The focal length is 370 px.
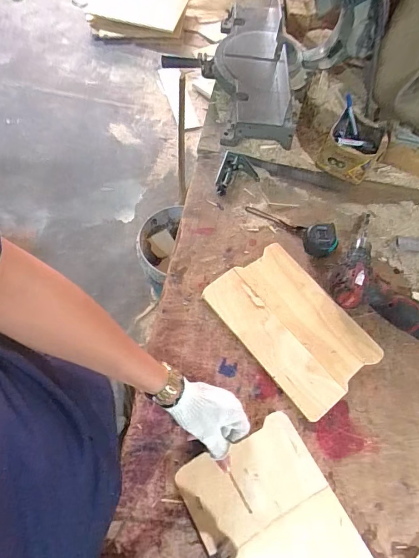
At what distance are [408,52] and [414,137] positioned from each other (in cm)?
16.2

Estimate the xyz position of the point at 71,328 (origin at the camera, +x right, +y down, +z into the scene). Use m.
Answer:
(-0.146, 0.053, 0.394)

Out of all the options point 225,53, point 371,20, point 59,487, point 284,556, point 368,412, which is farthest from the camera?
point 225,53

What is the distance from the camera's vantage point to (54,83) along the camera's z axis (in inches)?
72.59

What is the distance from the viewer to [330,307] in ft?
2.100

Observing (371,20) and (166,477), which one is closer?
(166,477)

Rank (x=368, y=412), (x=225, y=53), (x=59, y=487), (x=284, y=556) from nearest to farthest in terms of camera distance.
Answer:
(x=59, y=487) → (x=284, y=556) → (x=368, y=412) → (x=225, y=53)

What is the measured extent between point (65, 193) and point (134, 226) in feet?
1.246

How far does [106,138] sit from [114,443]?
1.604 metres

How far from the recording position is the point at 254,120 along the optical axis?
0.753 metres

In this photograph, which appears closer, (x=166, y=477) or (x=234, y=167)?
(x=166, y=477)

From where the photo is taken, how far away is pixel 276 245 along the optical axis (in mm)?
696

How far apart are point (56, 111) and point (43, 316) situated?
5.845 feet

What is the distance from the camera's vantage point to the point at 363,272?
623 millimetres

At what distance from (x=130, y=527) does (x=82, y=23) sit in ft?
7.724

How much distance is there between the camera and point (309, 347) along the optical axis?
61.0 centimetres

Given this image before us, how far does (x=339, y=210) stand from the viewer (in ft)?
2.426

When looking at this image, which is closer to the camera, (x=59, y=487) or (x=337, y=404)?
(x=59, y=487)

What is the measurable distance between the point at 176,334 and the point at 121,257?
0.945 m

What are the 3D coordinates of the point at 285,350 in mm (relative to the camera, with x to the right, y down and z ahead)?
(127, 120, 608)

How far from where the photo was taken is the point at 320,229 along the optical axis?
0.682 metres

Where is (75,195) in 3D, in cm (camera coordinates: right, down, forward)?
(-58.0, -36.3, 163.8)

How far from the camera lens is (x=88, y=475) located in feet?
1.222
